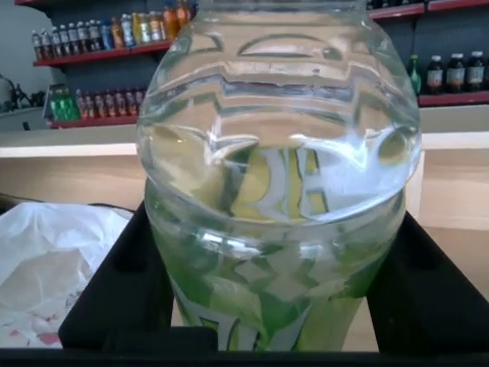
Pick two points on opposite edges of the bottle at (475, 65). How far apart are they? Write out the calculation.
Real size ≈ 17.5 cm
Endpoints: (474, 91), (476, 51)
Apparent size = √((476 − 474)² + (91 − 51)²) = 40 px
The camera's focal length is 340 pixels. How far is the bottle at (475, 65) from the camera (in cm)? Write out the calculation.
Depth = focal length × real size / apparent size = 340 × 17.5 / 40 = 148.8 cm
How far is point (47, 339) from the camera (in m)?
0.391
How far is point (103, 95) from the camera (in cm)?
191.5
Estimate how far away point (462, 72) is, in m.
1.494
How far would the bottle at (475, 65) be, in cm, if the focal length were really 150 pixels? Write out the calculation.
Depth = focal length × real size / apparent size = 150 × 17.5 / 40 = 65.6 cm
